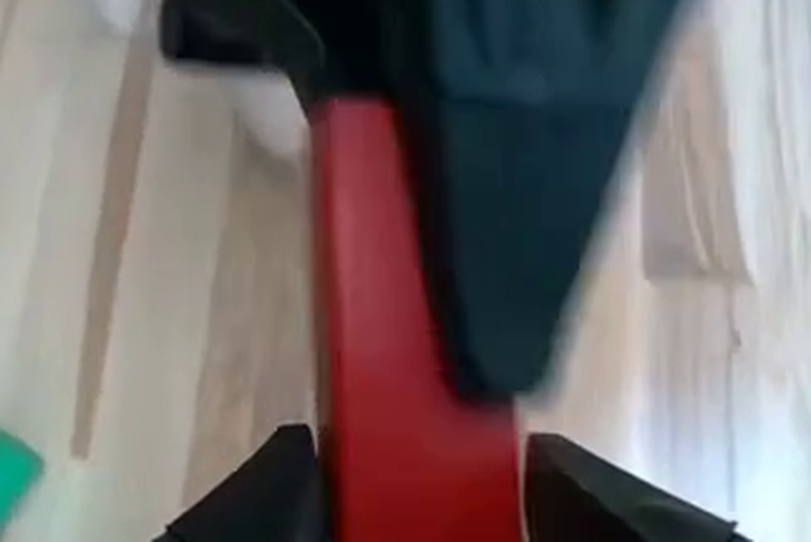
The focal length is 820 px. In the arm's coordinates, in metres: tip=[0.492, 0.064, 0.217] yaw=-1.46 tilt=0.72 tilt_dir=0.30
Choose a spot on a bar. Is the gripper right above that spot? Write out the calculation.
Bar: at (411, 472)
Going straight down, the gripper lands at: (427, 466)
Gap right in the picture ~ -0.002 m
Gap up in the picture ~ -0.002 m
Picture right, in the arm's axes = (cos(yaw), sin(yaw)) = (cos(-1.46), sin(-1.46)) = (0.111, -0.994)
Picture up, in the arm's axes = (-sin(yaw), cos(yaw)) = (0.994, 0.111)
Move = gap right * picture right + gap up * picture up = -0.002 * (0.111, -0.994) + (-0.002) * (0.994, 0.111) = (-0.002, 0.002) m
Target = tip + move = (0.492, 0.064) + (-0.002, 0.002) = (0.490, 0.066) m
Length of the move = sqrt((-0.002)**2 + 0.002**2) = 0.003 m
Lined up (within 0.02 m)? 0.003 < 0.02, so yes
